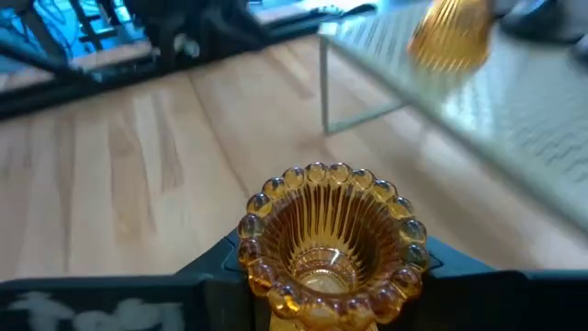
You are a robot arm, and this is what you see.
Distance between the surface at <336, 31> and the surface at <42, 258> please
Answer in cm.
37.8 centimeters.

Need to know the nearer one: the surface at <563, 144> or the surface at <349, 129>.
The surface at <563, 144>.

Can you tell how much farther the camera is from the surface at <75, 269> than from the surface at <151, 289> (cm)?
25.7 centimeters.

Work out how far the surface at <573, 211> is from the camera's viewpoint. Answer in cm.
14.8 centimeters.

